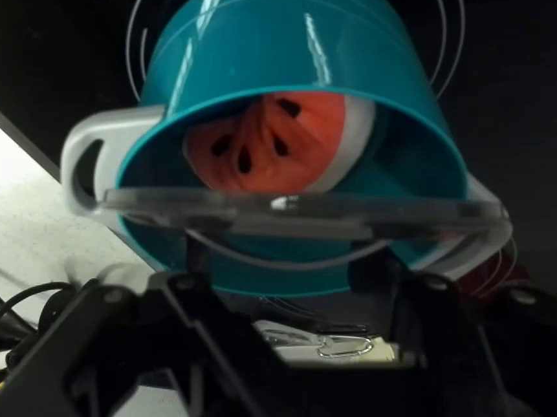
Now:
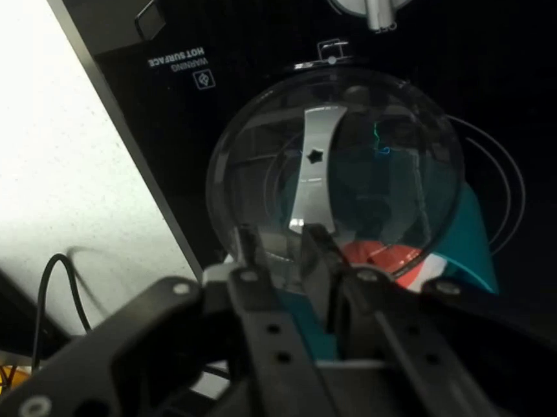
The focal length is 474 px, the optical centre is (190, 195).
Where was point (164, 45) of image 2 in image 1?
out of view
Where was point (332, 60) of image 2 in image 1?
out of view
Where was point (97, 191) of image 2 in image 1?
out of view
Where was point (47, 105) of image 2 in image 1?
out of view
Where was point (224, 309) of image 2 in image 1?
on the gripper
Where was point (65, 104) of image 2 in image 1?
out of view
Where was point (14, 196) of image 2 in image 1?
out of view
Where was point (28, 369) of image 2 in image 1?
out of view
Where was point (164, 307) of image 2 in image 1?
on the gripper
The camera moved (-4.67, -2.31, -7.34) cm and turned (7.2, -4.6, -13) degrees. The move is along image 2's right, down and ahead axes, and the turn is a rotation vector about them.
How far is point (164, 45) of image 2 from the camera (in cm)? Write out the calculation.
In image 1: out of view, so can't triangulate
Depth by eye ≈ 25.5 cm
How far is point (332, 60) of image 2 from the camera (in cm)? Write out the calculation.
In image 1: out of view, so can't triangulate
Depth by eye ≈ 23.3 cm
